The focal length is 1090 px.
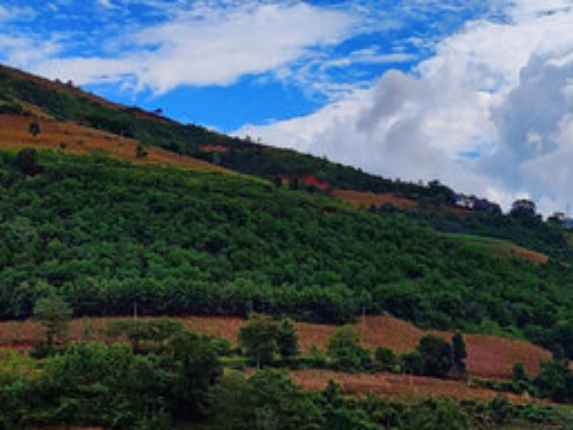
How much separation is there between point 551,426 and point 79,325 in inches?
1328

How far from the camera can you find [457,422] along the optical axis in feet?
215

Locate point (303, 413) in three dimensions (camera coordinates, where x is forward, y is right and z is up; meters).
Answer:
(62.45, 1.03, -11.16)

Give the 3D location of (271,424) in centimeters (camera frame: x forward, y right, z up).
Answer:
(6043, -71, -1137)

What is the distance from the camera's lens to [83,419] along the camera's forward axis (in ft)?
202

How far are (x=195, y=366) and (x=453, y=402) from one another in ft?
58.2

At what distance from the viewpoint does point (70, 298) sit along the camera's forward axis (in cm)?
8147

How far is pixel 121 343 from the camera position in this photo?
225ft

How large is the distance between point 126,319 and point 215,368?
1618cm

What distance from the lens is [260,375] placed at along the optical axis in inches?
2506

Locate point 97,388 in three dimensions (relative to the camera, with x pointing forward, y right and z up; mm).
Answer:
(62126, -10376, -9571)

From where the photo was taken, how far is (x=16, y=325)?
257 ft

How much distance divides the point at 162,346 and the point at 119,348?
12.5 feet

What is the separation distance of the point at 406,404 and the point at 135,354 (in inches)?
698

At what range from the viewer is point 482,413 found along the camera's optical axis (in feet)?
243

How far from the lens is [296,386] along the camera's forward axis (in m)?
68.1

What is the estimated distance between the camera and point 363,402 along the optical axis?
229ft

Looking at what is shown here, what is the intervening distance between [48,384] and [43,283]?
67.0 feet
